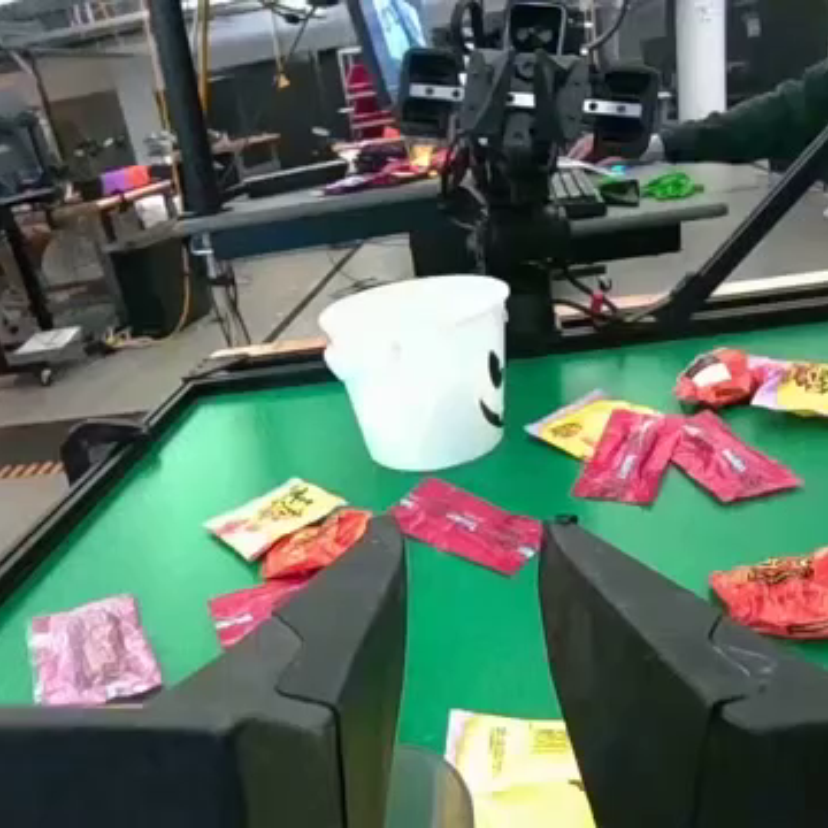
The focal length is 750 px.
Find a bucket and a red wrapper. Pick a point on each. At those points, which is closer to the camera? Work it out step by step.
Bucket: at (412, 355), depth ≈ 50.8 cm
Red wrapper: at (792, 596), depth ≈ 34.6 cm
Comparison: 34.6 < 50.8
Answer: red wrapper
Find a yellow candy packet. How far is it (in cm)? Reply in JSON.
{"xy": [571, 428], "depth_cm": 57.4}
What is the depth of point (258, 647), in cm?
6.8
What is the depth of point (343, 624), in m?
0.07
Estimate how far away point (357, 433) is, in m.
0.65
